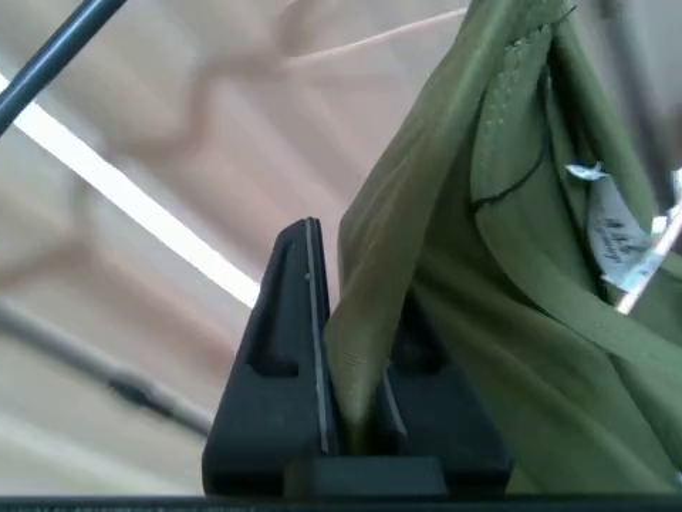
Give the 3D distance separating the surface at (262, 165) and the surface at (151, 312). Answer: roughly 30.3 centimetres
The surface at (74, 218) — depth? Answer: roughly 59.8 centimetres
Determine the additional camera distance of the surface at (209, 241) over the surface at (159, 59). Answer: roughly 11.0 centimetres
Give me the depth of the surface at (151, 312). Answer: roughly 73.6 centimetres
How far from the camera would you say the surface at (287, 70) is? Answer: roughly 64.2 centimetres
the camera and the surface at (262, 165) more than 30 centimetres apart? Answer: yes
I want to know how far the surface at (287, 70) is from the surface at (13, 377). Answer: roughly 61.8 centimetres
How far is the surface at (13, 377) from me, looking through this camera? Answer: roughly 66.1 centimetres
